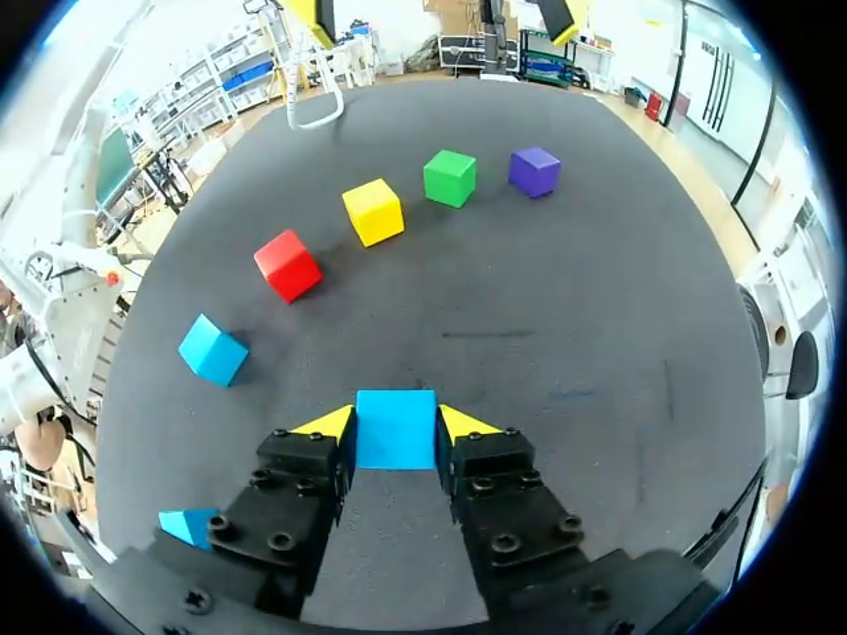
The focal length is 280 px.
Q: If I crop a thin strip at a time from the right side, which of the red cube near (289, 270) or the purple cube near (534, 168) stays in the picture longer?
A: The red cube.
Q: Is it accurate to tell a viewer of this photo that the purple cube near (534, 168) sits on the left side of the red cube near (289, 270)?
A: No.
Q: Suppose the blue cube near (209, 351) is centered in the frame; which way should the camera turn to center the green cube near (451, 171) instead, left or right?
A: Right.
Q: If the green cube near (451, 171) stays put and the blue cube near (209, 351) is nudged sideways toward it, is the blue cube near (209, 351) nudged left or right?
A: Right.
